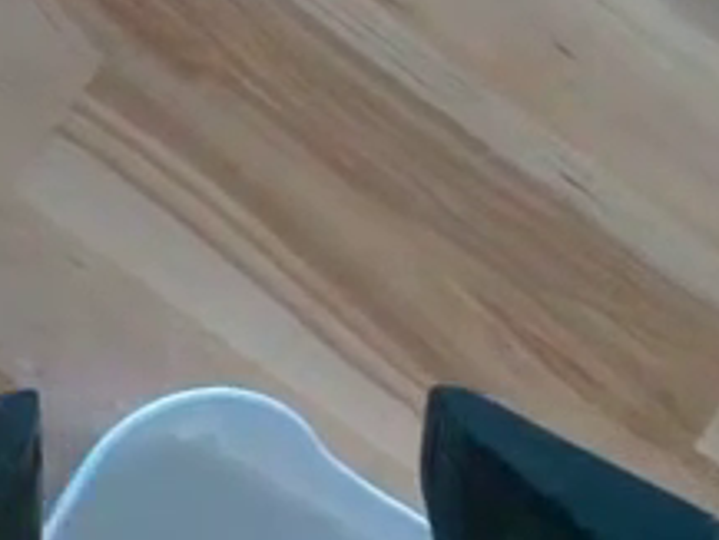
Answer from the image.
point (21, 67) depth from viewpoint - 0.237 m.
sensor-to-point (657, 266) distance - 0.283 m.
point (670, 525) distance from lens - 0.080 m.
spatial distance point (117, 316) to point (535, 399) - 0.101 m.
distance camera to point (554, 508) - 0.082 m.
